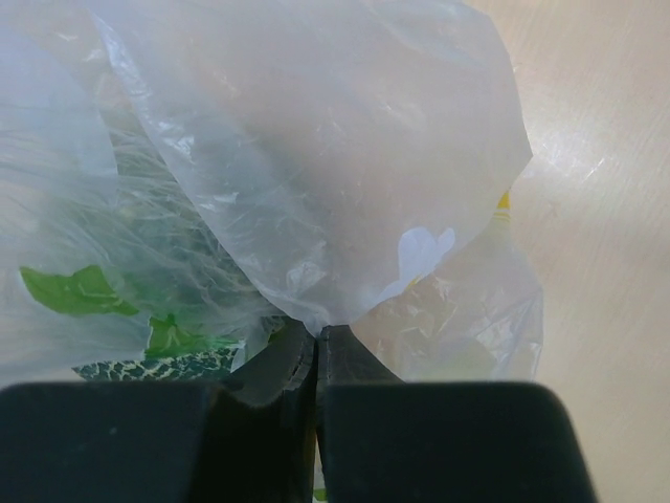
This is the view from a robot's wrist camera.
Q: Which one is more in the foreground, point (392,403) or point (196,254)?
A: point (392,403)
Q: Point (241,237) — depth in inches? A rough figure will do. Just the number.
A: 6
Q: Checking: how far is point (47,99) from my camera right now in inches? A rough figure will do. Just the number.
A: 6
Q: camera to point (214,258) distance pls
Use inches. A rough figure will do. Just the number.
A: 6
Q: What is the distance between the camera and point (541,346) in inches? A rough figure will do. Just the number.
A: 8
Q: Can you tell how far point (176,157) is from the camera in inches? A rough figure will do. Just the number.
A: 6
